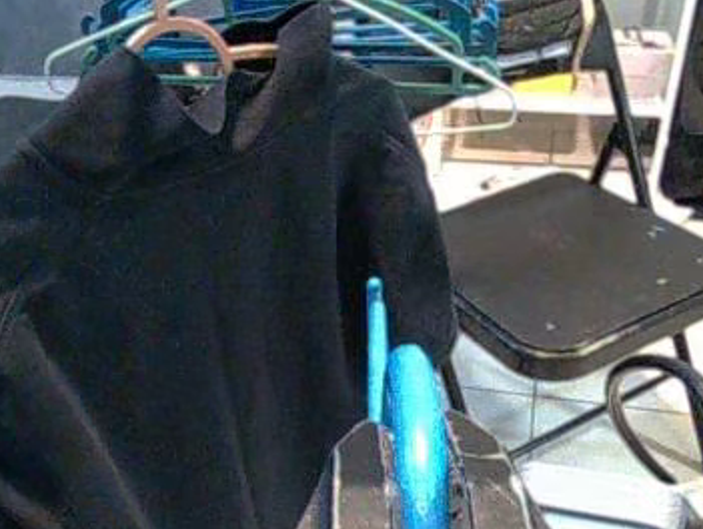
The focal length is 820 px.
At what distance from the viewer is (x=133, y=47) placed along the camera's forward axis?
18.58 inches

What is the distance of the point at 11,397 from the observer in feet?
1.499

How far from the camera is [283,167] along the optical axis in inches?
21.82

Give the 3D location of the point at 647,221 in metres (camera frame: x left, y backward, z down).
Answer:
(-0.392, -1.091, -0.055)

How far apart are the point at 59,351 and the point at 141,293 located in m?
0.062

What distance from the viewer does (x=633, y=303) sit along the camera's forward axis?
958mm

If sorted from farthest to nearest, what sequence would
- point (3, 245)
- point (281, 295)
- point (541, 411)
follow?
point (541, 411), point (281, 295), point (3, 245)

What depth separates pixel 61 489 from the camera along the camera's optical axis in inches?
18.95

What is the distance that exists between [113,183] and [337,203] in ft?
0.673

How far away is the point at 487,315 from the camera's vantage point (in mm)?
976

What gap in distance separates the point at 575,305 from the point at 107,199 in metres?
0.652

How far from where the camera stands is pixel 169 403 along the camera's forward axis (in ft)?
1.797

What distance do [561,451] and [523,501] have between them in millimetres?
1263

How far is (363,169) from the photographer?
62.7 cm

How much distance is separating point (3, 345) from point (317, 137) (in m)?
0.247

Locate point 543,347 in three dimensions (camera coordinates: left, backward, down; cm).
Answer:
(-22.0, -93.0, 9.7)

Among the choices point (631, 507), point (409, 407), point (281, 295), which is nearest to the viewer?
point (409, 407)

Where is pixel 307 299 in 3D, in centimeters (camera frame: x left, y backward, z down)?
(3.4, -62.2, 2.8)

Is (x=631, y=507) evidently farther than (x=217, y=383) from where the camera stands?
No

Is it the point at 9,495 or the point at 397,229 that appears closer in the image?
the point at 9,495

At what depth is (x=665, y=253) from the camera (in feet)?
3.366

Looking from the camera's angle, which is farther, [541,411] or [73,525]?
[541,411]

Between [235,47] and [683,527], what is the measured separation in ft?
1.254
